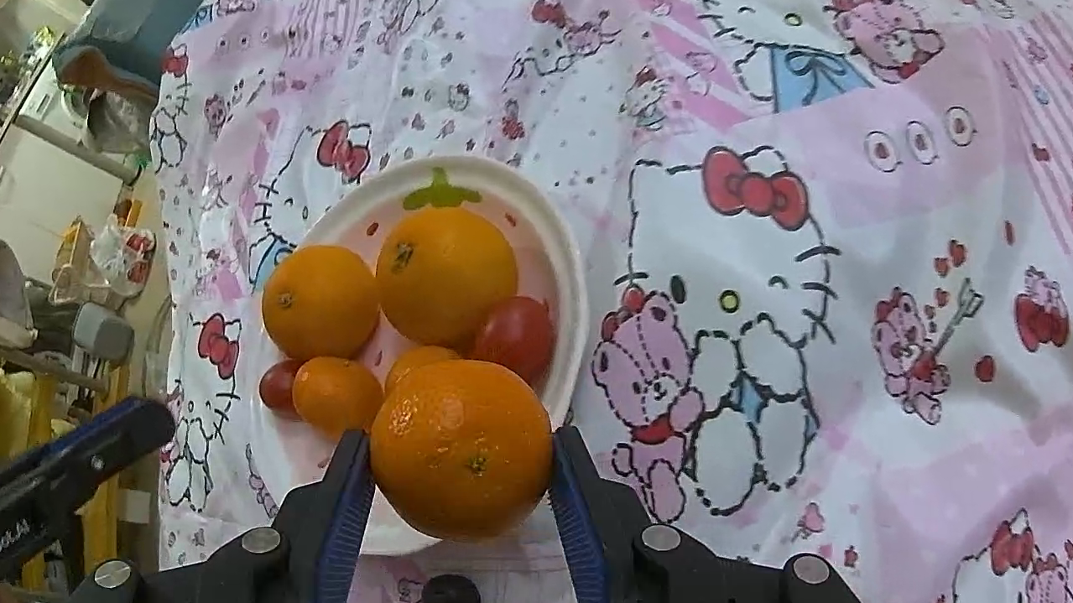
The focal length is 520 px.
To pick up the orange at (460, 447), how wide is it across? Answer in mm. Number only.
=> 40
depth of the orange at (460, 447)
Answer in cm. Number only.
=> 10.3
